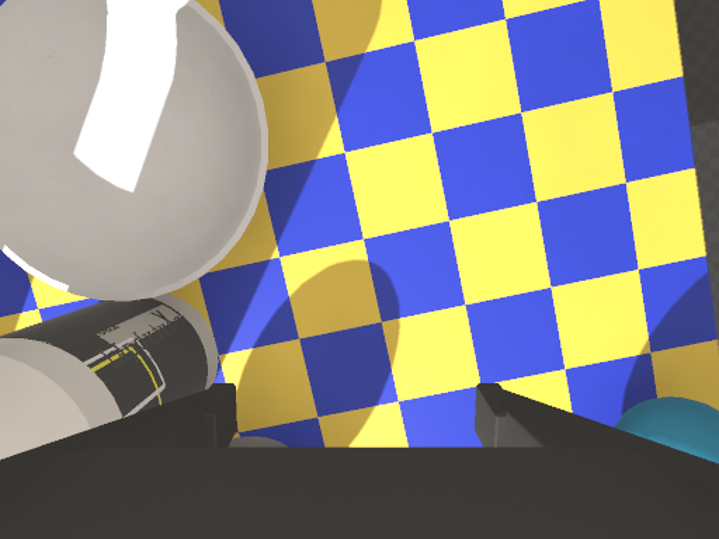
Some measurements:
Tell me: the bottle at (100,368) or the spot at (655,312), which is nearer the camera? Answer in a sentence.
That's the bottle at (100,368).
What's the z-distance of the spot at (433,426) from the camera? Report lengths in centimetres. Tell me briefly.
Maybe 23.8 centimeters.
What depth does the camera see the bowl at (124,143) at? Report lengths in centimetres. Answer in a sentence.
The camera is 22.1 centimeters from the bowl at (124,143).
